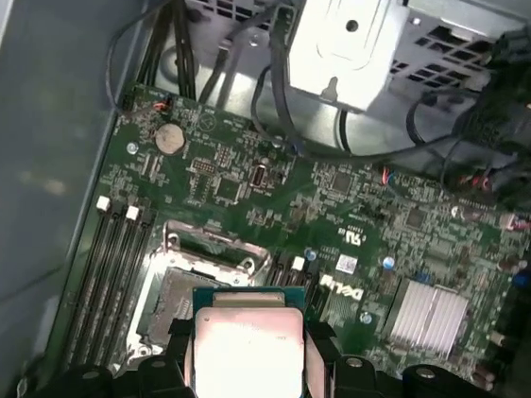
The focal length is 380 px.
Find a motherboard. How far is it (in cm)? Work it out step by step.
Position in the image: (202, 202)
Endpoints: (84, 226), (498, 349)
Span in the image = sqrt((498 - 84)^2 + (349 - 226)^2) = 432 px
True span ≈ 31.1 cm
Depth = focal length * true span / span in the image = 380 * 31.1 / 432 = 27.4 cm
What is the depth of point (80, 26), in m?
0.17
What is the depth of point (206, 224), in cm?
26.5
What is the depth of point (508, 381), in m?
0.26
